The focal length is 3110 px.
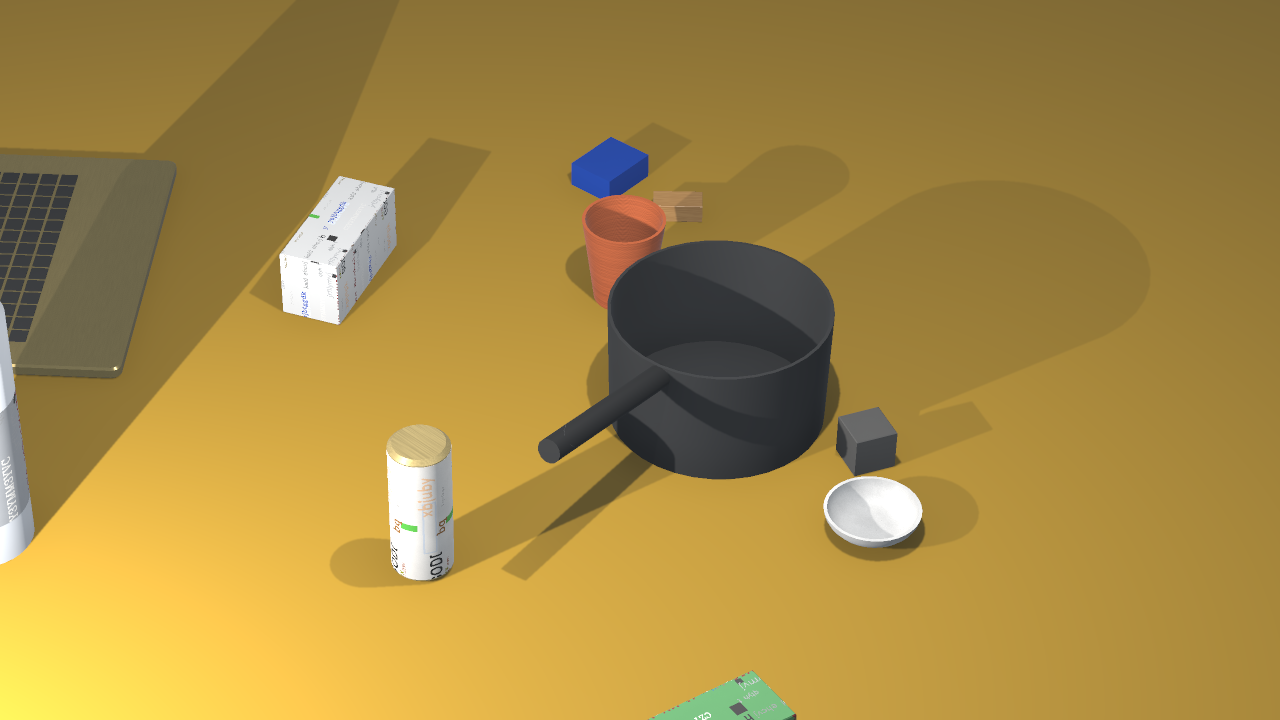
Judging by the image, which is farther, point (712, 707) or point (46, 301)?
point (46, 301)

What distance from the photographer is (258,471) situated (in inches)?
107.28

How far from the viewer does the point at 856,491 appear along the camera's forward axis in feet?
8.855

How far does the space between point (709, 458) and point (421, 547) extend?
28.1cm

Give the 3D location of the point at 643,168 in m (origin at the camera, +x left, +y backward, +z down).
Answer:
(-0.003, -3.072, -0.189)

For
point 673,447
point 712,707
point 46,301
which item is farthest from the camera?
point 46,301

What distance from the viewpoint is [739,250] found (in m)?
2.811

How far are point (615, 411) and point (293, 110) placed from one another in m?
0.717

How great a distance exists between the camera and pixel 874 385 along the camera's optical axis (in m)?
2.834

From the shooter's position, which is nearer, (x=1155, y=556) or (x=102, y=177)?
(x=1155, y=556)

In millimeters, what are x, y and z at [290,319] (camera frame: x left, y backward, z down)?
(325, -2895, -38)

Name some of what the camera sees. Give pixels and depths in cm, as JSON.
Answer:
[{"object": "cup", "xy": [619, 237], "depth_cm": 292.9}, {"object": "bowl", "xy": [872, 511], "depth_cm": 269.2}]

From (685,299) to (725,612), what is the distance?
1.190 ft

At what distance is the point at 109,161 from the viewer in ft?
10.065

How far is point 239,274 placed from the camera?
2947mm

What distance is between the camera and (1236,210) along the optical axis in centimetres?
305.8

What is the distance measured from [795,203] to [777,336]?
0.246 m

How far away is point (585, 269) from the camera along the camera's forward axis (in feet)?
9.723
